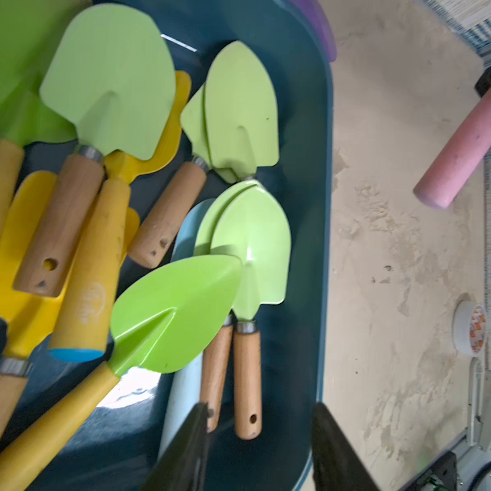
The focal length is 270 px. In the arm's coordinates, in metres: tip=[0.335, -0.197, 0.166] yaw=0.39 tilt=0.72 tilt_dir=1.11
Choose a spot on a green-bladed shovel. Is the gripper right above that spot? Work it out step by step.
Green-bladed shovel: pixel (177, 309)
Where the gripper would land: (166, 308)
Offset right in the image ≈ 0.008 m
Offset up in the image ≈ -0.002 m
Image right, in the arm's axes = (cos(yaw), sin(yaw)) = (cos(0.39), sin(0.39)) = (0.925, 0.380)
Image up, in the arm's axes = (-sin(yaw), cos(yaw)) = (-0.380, 0.925)
Move = offset right × image right + offset up × image up = 0.008 × (0.925, 0.380) + (-0.002) × (-0.380, 0.925) = (0.008, 0.001) m
Target = tip + move = (0.335, -0.197) + (0.008, 0.001) = (0.343, -0.196) m
Length of the move = √(0.008² + 0.001²) = 0.008 m
Lined up (within 0.02 m)? 0.008 < 0.02, so yes
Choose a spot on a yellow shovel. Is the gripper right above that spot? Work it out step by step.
Yellow shovel: pixel (5, 274)
Where the gripper would land: (166, 308)
Offset right in the image ≈ -0.089 m
Offset up in the image ≈ 0.030 m
Image right, in the arm's axes = (cos(yaw), sin(yaw)) = (cos(0.39), sin(0.39)) = (0.925, 0.380)
Image up, in the arm's axes = (-sin(yaw), cos(yaw)) = (-0.380, 0.925)
Move = offset right × image right + offset up × image up = -0.089 × (0.925, 0.380) + 0.030 × (-0.380, 0.925) = (-0.094, -0.006) m
Target = tip + move = (0.335, -0.197) + (-0.094, -0.006) = (0.241, -0.203) m
Length of the move = √((-0.094)² + (-0.006)²) = 0.094 m
Lined up (within 0.02 m)? 0.094 ≥ 0.02, so no
